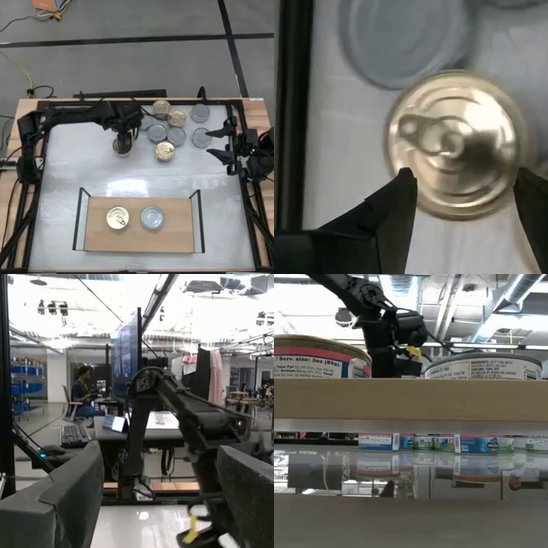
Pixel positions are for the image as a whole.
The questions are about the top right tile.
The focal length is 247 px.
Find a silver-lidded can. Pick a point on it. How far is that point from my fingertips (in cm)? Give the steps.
Where the fingertips would meet: pixel (465, 182), depth: about 11.0 cm
Silver-lidded can: pixel (402, 38), depth: about 15.5 cm
Forward = object depth - fingertip depth = 15.5 - 11.0 = 4.5 cm
Right of the fingertips: about -3.5 cm
Down from the fingertips: about -8.3 cm
Total distance = sqrt(forward^2 + right^2 + down^2) = sqrt(4.5^2 + (-3.5)^2 + (-8.3)^2) = 10.1 cm
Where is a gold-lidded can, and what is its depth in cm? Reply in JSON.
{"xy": [455, 144], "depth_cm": 12.8}
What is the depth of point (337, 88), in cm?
20.2
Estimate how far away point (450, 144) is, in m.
0.128
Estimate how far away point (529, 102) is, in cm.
15.9
